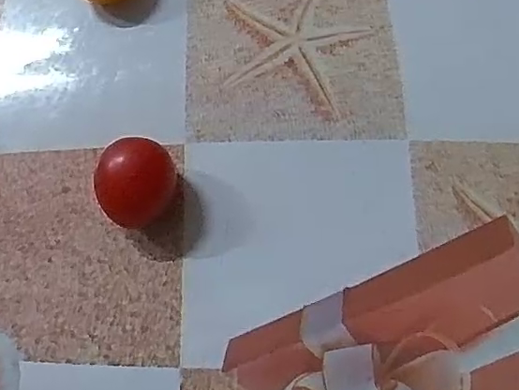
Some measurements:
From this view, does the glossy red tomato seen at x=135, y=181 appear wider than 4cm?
no
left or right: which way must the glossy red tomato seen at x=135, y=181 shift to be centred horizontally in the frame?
right
